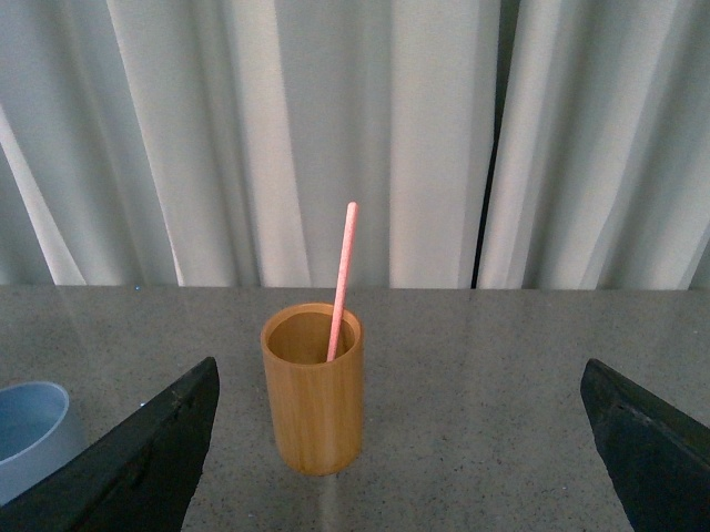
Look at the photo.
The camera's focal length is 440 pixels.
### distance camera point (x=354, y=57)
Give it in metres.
approximately 0.513 metres

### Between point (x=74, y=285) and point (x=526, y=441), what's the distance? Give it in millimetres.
approximately 663 millimetres

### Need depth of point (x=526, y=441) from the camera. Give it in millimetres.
approximately 413 millimetres

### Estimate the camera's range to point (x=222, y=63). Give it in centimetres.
approximately 52.9 centimetres

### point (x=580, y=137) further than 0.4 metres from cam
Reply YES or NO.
YES

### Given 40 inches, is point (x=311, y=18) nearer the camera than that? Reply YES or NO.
YES

